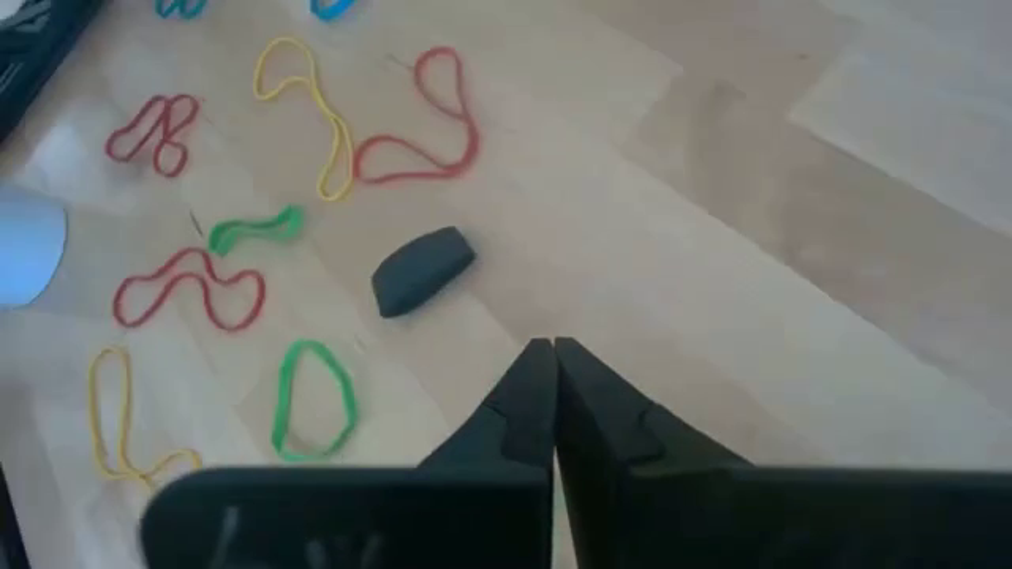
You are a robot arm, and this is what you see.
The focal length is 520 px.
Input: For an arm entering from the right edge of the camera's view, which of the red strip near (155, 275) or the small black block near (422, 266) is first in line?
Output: the small black block
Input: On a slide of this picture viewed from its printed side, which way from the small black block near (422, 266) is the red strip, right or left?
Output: left
